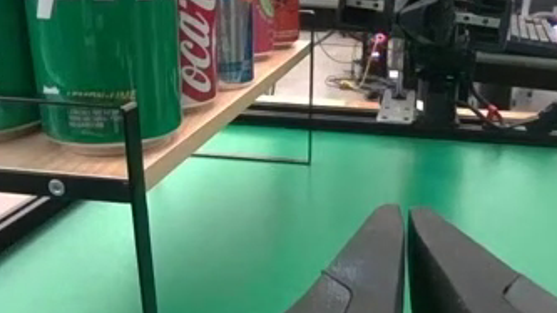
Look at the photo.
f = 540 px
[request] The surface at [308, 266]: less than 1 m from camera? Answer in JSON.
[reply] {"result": true}
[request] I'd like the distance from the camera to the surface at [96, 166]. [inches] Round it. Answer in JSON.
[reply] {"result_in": 10}
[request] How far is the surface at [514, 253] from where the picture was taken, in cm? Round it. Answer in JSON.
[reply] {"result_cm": 49}
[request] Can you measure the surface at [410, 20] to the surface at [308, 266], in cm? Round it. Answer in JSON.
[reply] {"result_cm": 26}
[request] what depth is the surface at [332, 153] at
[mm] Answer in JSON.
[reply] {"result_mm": 744}
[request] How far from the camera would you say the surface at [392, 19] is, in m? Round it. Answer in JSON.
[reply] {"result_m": 0.58}
